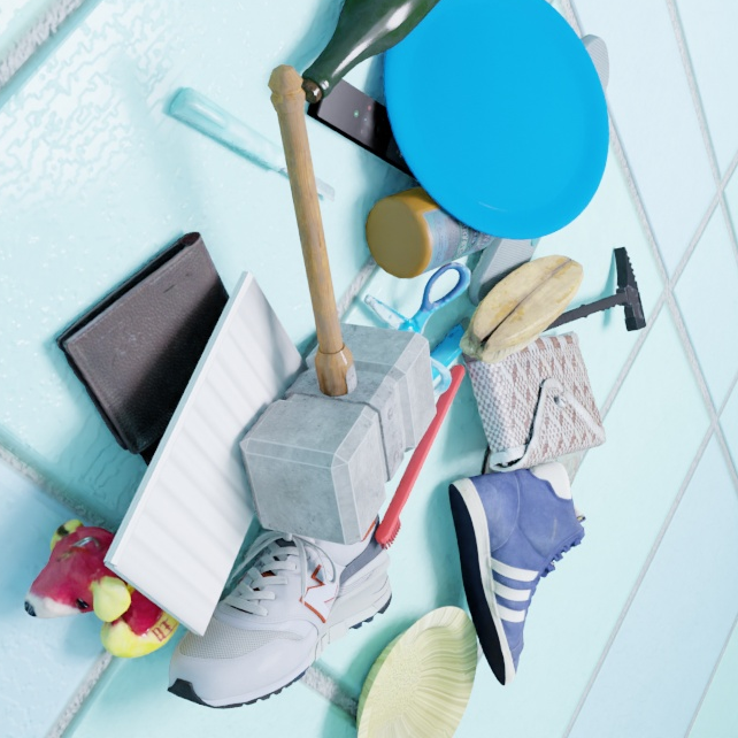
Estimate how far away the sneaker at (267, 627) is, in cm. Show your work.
Opposite edges: (169, 689), (377, 525)
True span across the line of sight ≈ 20.3 cm
Span in the image = √((377 − 169)² + (689 − 525)²) = 265 px
Focal length ≈ 1050 px
Distance = focal length × true span / span in the image = 1050 × 20.3 / 265 = 80.4 cm
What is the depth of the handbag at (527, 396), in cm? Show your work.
Opposite edges: (546, 335), (571, 479)
True span across the line of sight ≈ 14.5 cm
Span in the image = √((571 − 546)² + (479 − 335)²) = 146 px
Distance = focal length × true span / span in the image = 1050 × 14.5 / 146 = 104.3 cm
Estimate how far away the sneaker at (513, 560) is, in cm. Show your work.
Opposite edges: (475, 476), (509, 683)
True span across the line of sight ≈ 21.0 cm
Span in the image = √((509 − 475)² + (683 − 476)²) = 210 px
Distance = focal length × true span / span in the image = 1050 × 21.0 / 210 = 105.0 cm
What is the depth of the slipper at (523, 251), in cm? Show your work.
Opposite edges: (602, 38), (476, 303)
True span across the line of sight ≈ 27.5 cm
Span in the image = √((602 − 476)² + (303 − 38)²) = 293 px
Distance = focal length × true span / span in the image = 1050 × 27.5 / 293 = 98.5 cm
